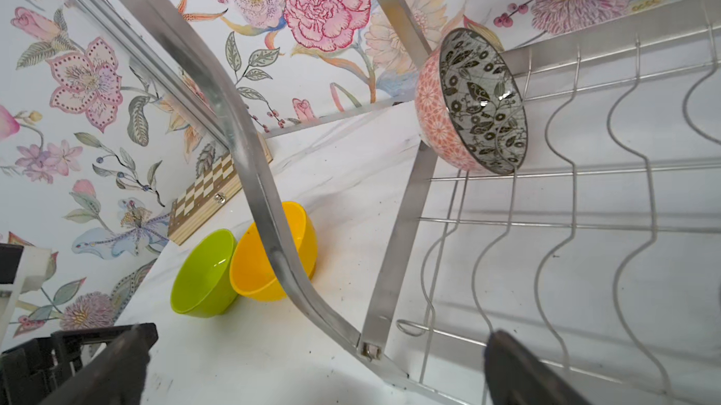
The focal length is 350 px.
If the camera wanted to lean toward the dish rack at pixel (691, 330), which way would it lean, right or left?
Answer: Right
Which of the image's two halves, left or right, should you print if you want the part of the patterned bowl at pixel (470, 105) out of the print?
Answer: Left
